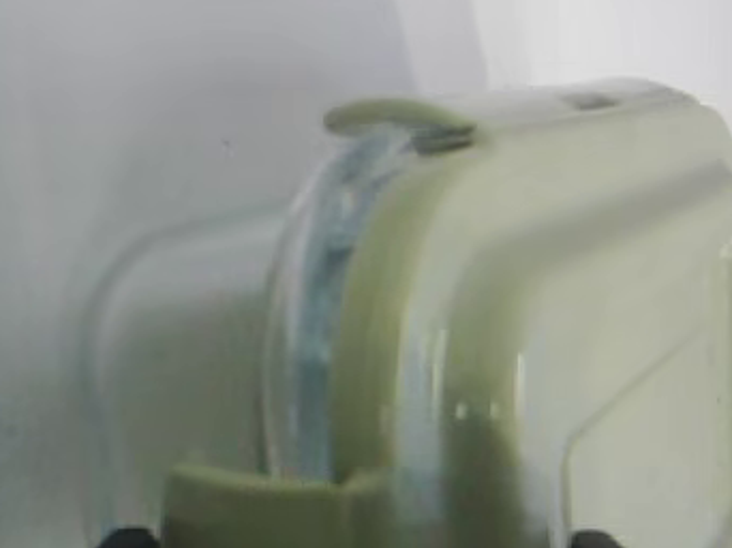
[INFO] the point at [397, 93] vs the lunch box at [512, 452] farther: point at [397, 93]
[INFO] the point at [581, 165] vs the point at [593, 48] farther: point at [593, 48]
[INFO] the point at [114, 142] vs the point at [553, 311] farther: point at [114, 142]
